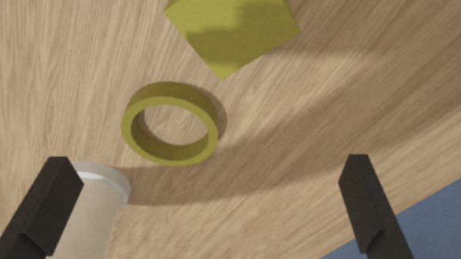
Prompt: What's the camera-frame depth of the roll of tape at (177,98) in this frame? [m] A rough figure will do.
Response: 0.25

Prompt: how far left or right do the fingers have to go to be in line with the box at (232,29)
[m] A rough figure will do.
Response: right: 0.01

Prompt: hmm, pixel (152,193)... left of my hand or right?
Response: left

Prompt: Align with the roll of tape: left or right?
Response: left

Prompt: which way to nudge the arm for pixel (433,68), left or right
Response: right

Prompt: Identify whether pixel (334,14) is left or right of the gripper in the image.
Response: right

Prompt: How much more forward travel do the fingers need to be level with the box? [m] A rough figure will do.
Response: 0.10

